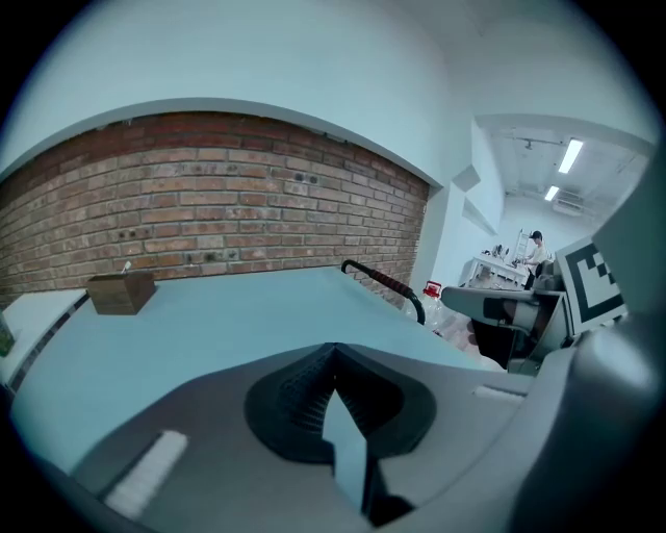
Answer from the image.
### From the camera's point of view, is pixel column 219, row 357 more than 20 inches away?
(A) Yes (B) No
(B)

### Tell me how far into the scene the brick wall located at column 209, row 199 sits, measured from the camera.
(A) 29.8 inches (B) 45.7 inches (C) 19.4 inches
(C)

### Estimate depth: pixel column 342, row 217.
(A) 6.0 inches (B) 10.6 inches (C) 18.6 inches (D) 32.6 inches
(D)

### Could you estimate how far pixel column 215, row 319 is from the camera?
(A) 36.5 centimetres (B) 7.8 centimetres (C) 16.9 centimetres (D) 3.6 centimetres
(A)

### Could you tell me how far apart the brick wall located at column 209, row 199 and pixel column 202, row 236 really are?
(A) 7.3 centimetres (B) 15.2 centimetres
(B)

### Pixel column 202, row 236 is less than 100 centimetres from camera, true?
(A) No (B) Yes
(B)

